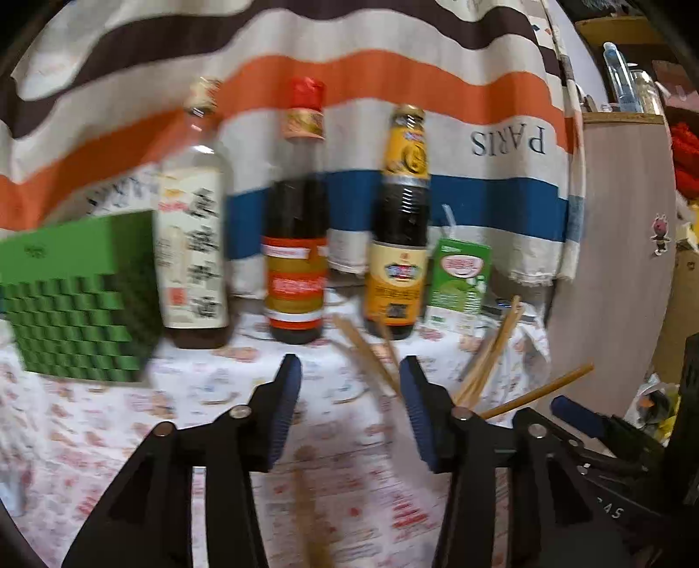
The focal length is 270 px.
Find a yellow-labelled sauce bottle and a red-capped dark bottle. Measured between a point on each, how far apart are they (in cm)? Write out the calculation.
Yellow-labelled sauce bottle: at (400, 227), depth ≈ 24.7 cm
Red-capped dark bottle: at (297, 245), depth ≈ 22.8 cm
Offset across the image ≈ 9.5 cm
Depth offset = 24.7 − 22.8 = 1.9 cm
Total distance = √(offset across the image² + depth offset²) = √(9.5² + 1.9²) = 9.7 cm
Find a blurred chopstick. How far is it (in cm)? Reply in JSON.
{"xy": [310, 520], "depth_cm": 19.1}
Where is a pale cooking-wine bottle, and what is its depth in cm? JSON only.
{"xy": [192, 227], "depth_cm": 19.2}
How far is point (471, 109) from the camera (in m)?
0.27
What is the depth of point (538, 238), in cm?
23.9
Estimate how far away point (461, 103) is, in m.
0.26
